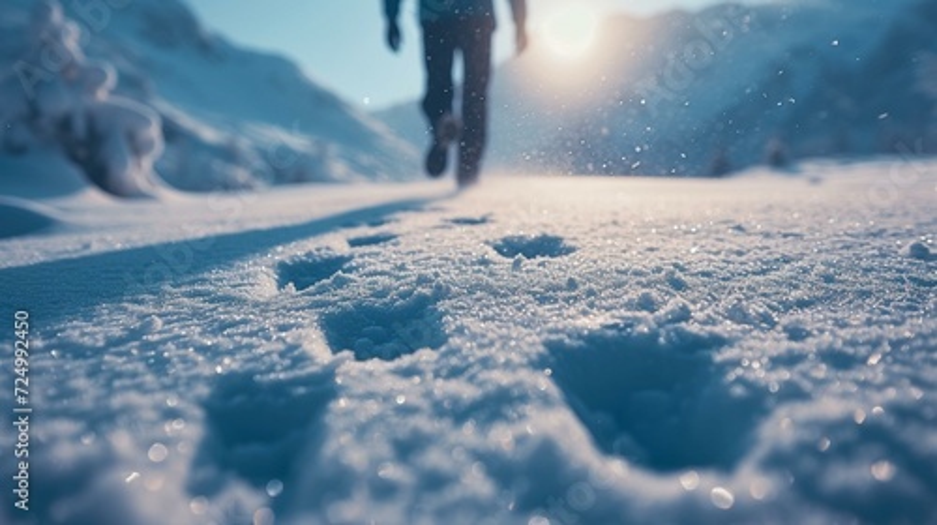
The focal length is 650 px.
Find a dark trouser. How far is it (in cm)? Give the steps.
Pixel: (473, 81)
Edge pixels: (454, 19), (467, 177)
Size in pixels = sqrt((467 - 454)^2 + (177 - 19)^2) = 159 px
True size: about 72.4 cm
Depth = focal length * true size / size in pixels = 650 * 72.4 / 159 = 296.0 cm
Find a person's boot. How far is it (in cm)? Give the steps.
Pixel: (441, 145)
Edge pixels: (431, 175), (450, 113)
Size in pixels = sqrt((450 - 431)^2 + (175 - 113)^2) = 65 px
True size: about 30.4 cm
Depth = focal length * true size / size in pixels = 650 * 30.4 / 65 = 304.0 cm
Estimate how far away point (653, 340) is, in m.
1.16
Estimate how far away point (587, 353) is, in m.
1.15
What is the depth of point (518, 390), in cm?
106.0
